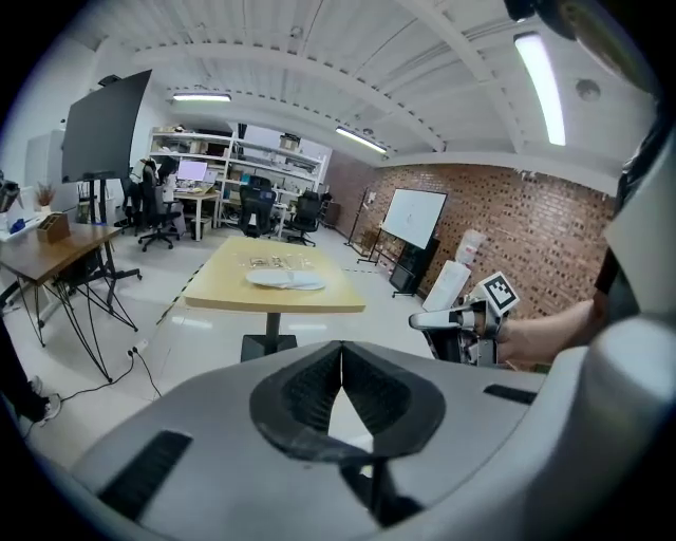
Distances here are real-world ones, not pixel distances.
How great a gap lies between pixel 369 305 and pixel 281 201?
4085 millimetres

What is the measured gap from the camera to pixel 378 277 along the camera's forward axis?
9.790 ft

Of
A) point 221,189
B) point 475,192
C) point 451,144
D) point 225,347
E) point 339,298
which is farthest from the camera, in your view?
point 221,189

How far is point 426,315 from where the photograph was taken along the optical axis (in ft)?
0.77

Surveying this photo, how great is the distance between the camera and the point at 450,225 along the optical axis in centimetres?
230.0

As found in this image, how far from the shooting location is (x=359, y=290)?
229.5cm

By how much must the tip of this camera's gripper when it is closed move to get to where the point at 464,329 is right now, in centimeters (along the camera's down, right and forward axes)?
(5.1, 19.1, 9.9)

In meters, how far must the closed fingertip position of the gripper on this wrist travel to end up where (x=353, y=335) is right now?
1.46

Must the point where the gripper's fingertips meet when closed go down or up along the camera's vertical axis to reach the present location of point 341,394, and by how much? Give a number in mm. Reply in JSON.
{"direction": "down", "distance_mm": 841}

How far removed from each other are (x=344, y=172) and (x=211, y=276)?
22.518 feet

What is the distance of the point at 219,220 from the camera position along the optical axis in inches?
110.08

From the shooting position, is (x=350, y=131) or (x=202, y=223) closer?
(x=202, y=223)

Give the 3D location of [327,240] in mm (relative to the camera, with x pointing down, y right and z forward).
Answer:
(-664, -340, 4342)

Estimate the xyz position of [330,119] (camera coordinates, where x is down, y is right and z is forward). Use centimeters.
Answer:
(-316.0, -22.4, 277.5)

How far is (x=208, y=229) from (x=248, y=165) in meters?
1.53

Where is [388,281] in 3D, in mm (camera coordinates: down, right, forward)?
(323, 899, 2918)

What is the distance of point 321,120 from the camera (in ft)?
8.98

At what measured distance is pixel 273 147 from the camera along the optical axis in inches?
103.15

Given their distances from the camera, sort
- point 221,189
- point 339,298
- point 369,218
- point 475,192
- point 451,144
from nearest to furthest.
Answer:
point 339,298 < point 475,192 < point 451,144 < point 221,189 < point 369,218

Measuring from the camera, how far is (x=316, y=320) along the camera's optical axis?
1457 millimetres

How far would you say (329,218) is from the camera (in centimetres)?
606.4

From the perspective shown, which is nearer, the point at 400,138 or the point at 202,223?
the point at 202,223

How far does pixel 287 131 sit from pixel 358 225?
3.15 metres

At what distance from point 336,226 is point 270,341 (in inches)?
221.35

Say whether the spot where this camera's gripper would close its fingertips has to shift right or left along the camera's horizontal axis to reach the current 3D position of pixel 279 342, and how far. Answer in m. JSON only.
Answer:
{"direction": "left", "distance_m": 0.456}

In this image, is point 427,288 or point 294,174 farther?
point 294,174

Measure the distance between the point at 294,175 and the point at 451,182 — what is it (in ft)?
10.19
